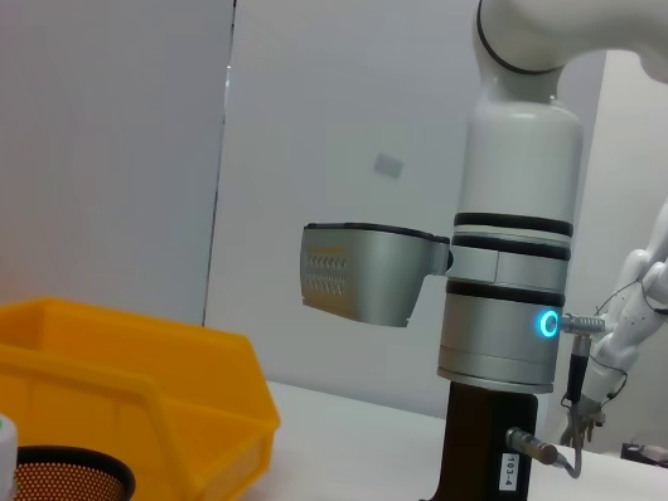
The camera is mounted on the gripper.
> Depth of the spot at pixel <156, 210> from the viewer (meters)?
0.771 meters.
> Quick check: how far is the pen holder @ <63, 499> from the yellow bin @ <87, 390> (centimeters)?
9.7 centimeters.
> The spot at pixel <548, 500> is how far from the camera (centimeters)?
64.4 centimeters.
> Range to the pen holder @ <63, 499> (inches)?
14.8 inches.
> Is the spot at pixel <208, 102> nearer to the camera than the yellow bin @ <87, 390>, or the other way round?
The yellow bin @ <87, 390>.
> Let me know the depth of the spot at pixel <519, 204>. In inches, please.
16.6 inches.
